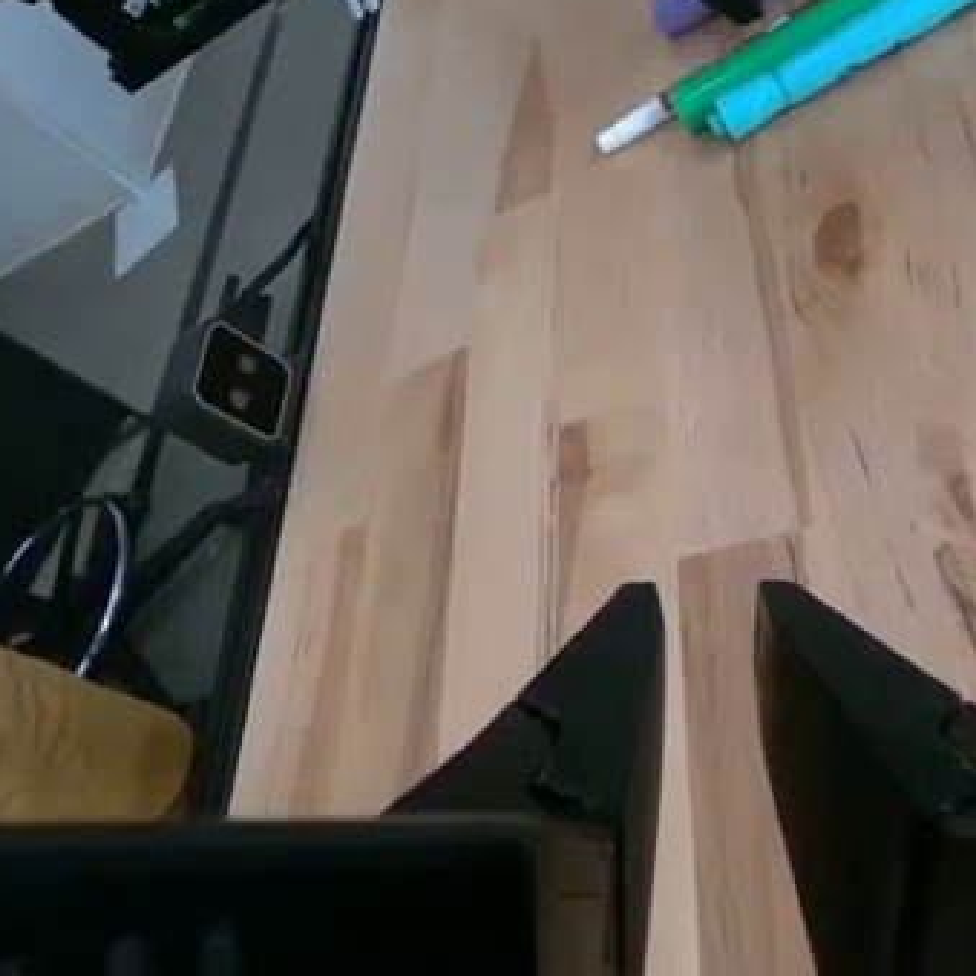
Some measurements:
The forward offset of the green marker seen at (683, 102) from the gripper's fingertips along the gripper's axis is 29.7 centimeters.
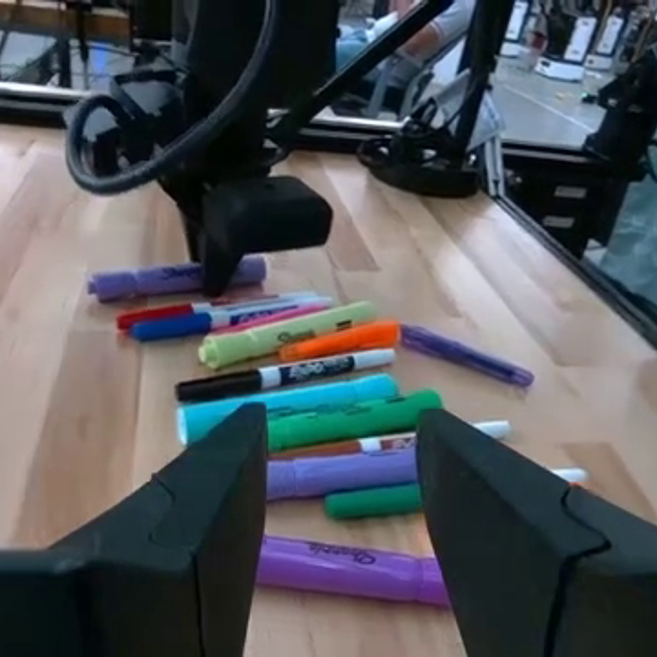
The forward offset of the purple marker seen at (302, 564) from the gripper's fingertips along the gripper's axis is 8.9 centimeters.
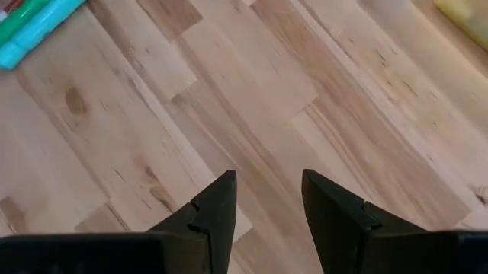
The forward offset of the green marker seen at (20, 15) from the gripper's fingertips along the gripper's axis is 16.9 centimeters.
